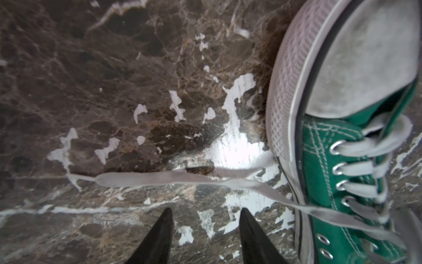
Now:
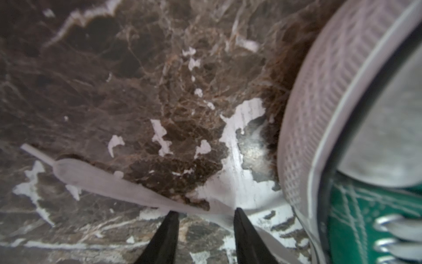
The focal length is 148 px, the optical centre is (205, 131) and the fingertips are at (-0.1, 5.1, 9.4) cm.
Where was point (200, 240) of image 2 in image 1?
[206, 198]
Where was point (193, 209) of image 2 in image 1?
[201, 170]
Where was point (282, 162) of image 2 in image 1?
[270, 119]
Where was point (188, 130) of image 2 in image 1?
[198, 99]
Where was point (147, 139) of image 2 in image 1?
[165, 107]
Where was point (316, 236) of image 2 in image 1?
[296, 178]
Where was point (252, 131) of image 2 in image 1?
[246, 100]
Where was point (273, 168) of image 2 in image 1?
[263, 131]
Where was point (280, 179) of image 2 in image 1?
[268, 137]
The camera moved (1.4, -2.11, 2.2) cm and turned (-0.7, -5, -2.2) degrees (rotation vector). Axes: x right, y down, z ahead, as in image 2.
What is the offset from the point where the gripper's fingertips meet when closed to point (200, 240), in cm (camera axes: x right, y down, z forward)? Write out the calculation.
Same point in image 1: (206, 198)
Lens distortion: small
With the camera's turn undone = (206, 198) rotated by (0.7, 5, 2.2) degrees = (216, 196)
Disparity in y = 196 − 240 = -44 px
Pixels from centre = 196 − 131 = 65 px
Depth = (focal length × move down − pixels from centre × move ahead) ÷ disparity = (148 × (-2.11) − 65 × 2.2) ÷ (-44) = (-312.28 − 143) ÷ (-44) = -455.28 ÷ (-44) = 10.3 cm
Right of the camera ≈ -0.3 cm
Down from the camera ≈ 7.1 cm
Offset = (right, down, depth) − fingertips = (-0.3, 7.1, 10.3) − (-0.1, 5.1, 9.4) = (-0.2, 2.0, 0.9) cm
Would closing now pinch that exact spot? no
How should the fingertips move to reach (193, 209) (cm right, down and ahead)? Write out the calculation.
Same point in image 1: (201, 170)
Lens distortion: small
With the camera's turn undone = (201, 170) rotated by (0.7, 5, 2.2) degrees = (212, 168)
Disparity in y = 168 − 209 = -41 px
Pixels from centre = 168 − 131 = 37 px
Depth = (focal length × move down − pixels from centre × move ahead) ÷ disparity = (148 × (-2.11) − 37 × 2.2) ÷ (-41) = (-312.28 − 81.4) ÷ (-41) = -393.68 ÷ (-41) = 9.6 cm
Right of the camera ≈ -0.7 cm
Down from the camera ≈ 4.7 cm
Offset = (right, down, depth) − fingertips = (-0.7, 4.7, 9.6) − (-0.1, 5.1, 9.4) = (-0.6, -0.4, 0.2) cm
Would closing now pinch that exact spot? yes
